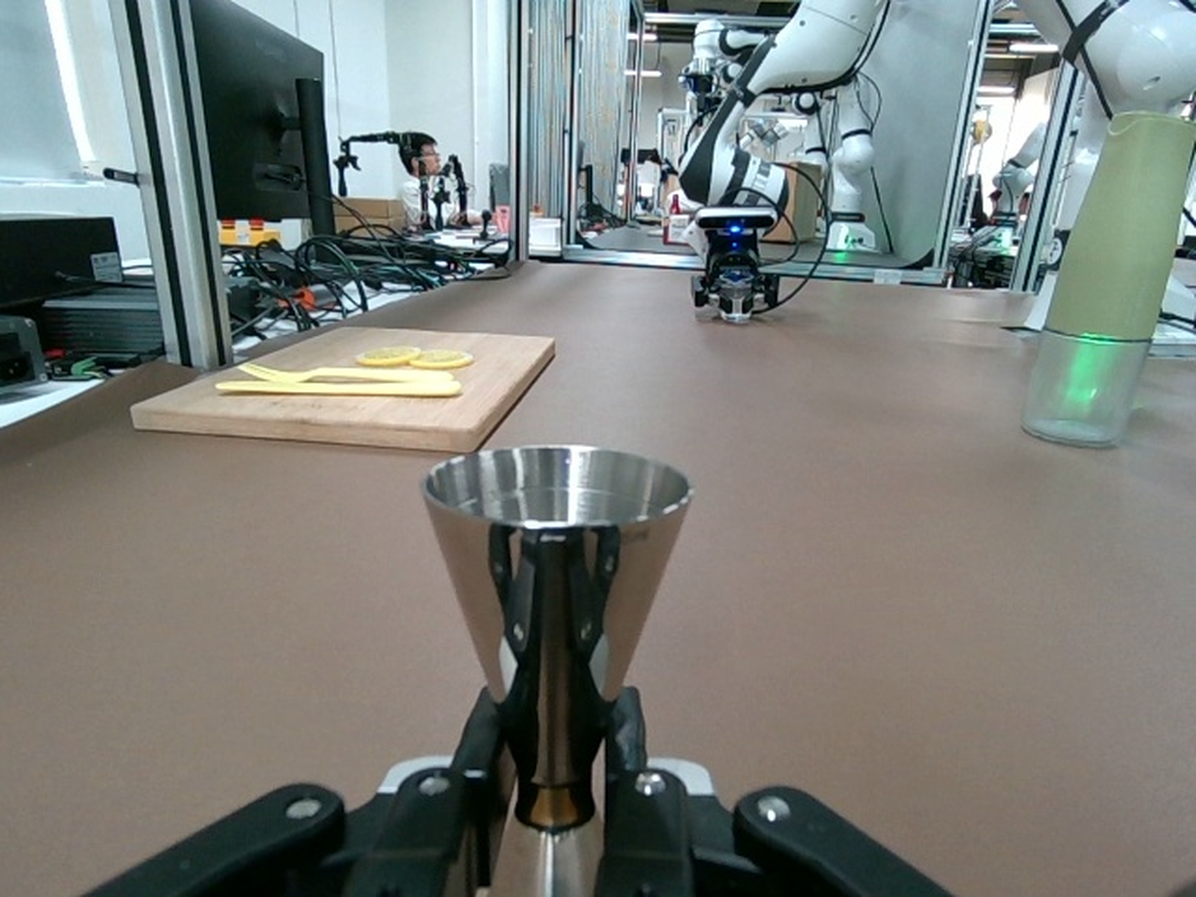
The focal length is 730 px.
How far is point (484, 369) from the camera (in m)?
0.627
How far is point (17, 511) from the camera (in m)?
0.367
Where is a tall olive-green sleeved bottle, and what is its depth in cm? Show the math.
Location: (1118, 256)
Edges: (1067, 442), (1158, 115)
Apparent size = √((1158 - 1067)² + (442 - 115)²) = 339 px
Real size ≈ 23.3 cm
Depth = focal length · real size / apparent size = 730 · 23.3 / 339 = 50.2 cm
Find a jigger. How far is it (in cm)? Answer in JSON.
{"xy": [554, 533], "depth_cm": 10.5}
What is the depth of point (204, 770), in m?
0.211
